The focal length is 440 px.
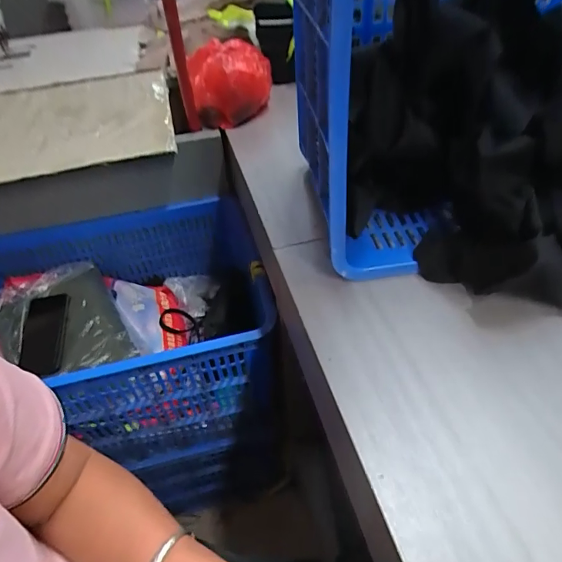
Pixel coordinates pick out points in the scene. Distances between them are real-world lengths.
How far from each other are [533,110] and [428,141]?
11.5cm

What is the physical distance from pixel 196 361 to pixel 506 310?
43.9cm

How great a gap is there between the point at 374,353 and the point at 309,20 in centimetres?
37.4

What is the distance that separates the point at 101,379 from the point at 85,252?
41.0cm

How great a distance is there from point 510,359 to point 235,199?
60.4cm

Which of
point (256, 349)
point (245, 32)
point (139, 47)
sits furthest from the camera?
point (139, 47)

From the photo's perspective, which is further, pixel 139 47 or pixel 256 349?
pixel 139 47

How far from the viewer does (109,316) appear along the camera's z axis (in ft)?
2.805

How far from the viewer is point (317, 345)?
0.481 meters

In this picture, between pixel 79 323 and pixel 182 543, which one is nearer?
pixel 182 543

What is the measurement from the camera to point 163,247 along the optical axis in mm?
975

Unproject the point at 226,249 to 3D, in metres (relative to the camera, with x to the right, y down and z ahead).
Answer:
(-0.119, -0.070, 0.964)

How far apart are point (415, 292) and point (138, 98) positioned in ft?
2.583

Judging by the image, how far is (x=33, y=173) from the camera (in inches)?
30.58

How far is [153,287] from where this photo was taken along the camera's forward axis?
98.8cm

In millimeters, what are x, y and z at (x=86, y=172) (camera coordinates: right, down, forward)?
(-349, -196, 789)

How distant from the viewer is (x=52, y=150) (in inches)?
32.45

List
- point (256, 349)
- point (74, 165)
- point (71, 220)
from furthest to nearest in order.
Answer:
point (71, 220)
point (74, 165)
point (256, 349)

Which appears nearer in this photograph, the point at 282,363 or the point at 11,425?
the point at 11,425

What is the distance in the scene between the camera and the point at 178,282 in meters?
1.027

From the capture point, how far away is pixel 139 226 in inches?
36.52

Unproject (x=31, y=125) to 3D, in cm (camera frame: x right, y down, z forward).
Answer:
(-52.0, -32.4, 91.4)

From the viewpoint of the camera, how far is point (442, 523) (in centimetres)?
35.0
